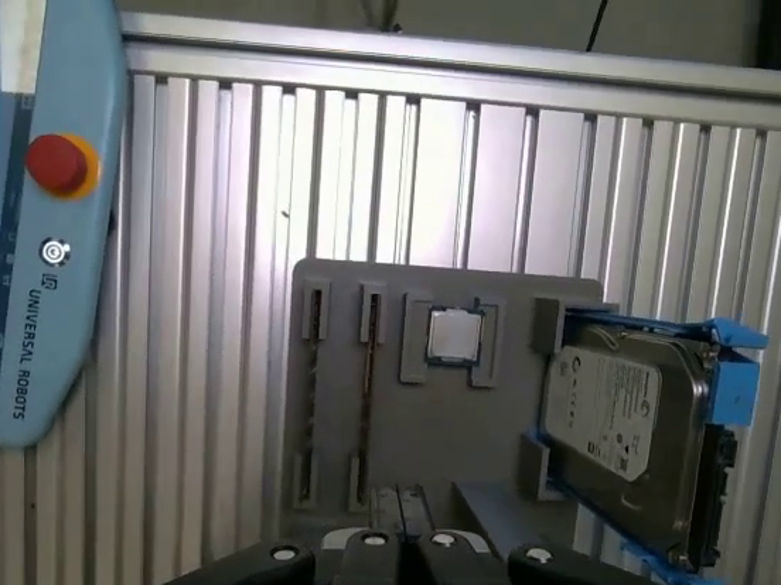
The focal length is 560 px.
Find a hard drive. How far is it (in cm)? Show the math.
Location: (643, 448)
Opposite edges: (617, 529), (665, 328)
Size in the image = √((665 - 617)² + (529 - 328)²) = 207 px
Real size ≈ 10.4 cm
Depth = focal length × real size / size in the image = 560 × 10.4 / 207 = 28.1 cm
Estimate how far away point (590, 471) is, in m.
0.310
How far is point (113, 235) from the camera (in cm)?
35.7
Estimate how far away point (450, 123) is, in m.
0.360
